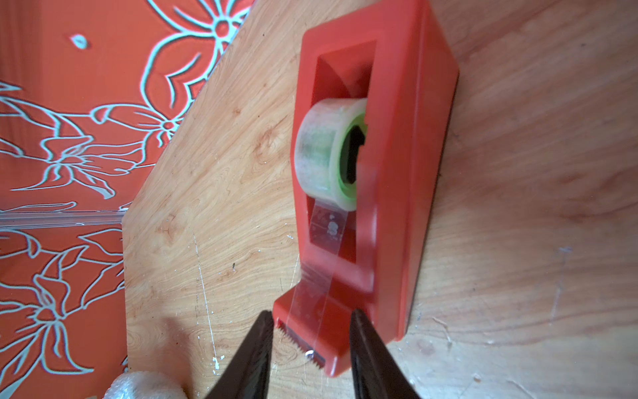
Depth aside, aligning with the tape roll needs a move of 0.002 m to the right and 0.063 m up.
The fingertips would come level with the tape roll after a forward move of 0.023 m.
